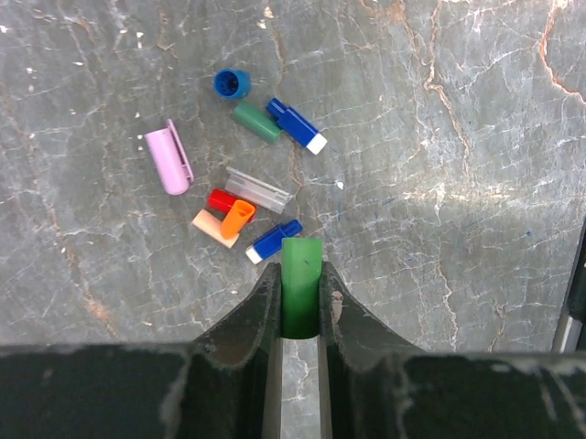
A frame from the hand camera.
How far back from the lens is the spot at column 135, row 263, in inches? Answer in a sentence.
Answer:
Relative to the camera, the spot at column 135, row 263 sits at a depth of 11.1 inches.
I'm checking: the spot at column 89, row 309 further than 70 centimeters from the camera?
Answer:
No
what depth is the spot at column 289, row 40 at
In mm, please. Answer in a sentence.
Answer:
From the lens, the spot at column 289, row 40 is about 233 millimeters away.
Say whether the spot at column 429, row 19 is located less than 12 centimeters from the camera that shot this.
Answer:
No
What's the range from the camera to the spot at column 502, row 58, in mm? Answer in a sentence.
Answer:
From where the picture was taken, the spot at column 502, row 58 is about 226 millimeters away.
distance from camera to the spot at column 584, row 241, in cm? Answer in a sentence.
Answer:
The camera sees the spot at column 584, row 241 at a depth of 25.3 centimeters.
